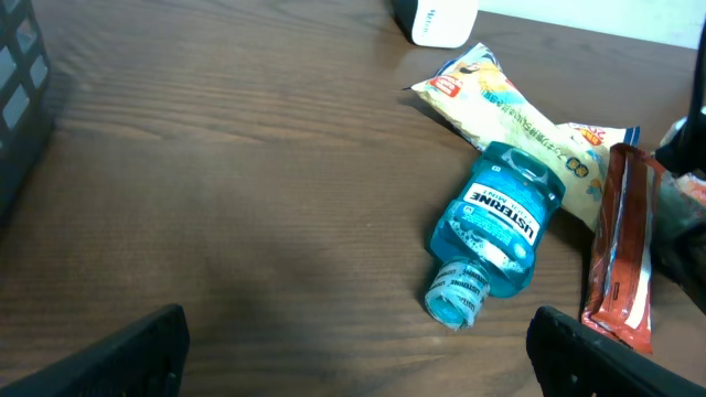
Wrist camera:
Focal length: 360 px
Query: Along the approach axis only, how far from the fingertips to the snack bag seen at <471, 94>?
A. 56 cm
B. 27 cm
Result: B
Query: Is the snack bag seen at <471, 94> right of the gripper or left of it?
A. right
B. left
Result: A
